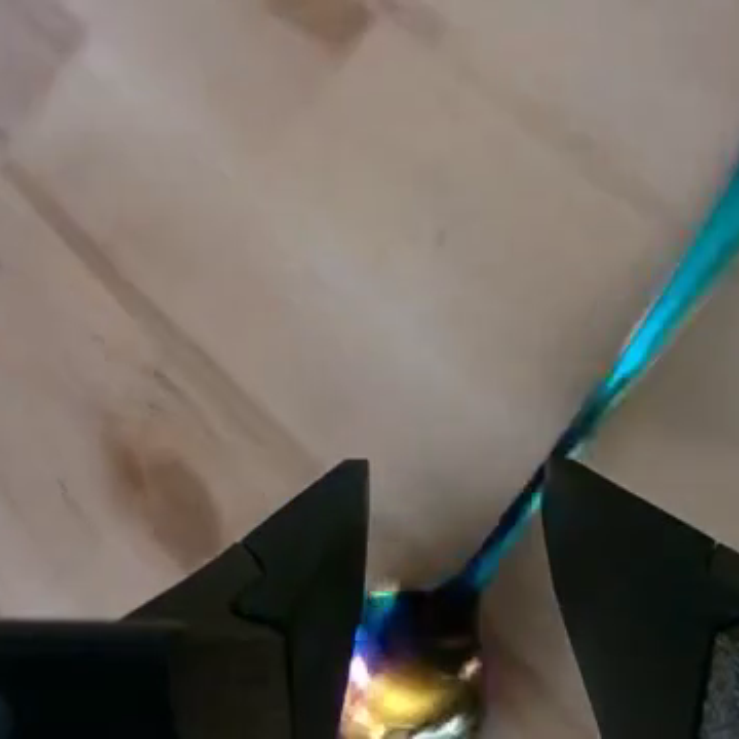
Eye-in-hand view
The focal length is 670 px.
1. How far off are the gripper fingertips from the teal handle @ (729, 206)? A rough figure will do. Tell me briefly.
Looks like 67 mm.
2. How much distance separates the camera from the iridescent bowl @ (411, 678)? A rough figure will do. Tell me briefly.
About 118 mm from the camera.
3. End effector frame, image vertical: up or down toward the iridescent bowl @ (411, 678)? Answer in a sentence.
It's down.
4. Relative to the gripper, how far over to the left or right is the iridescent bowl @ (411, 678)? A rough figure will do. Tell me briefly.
Looks like 9 mm left.
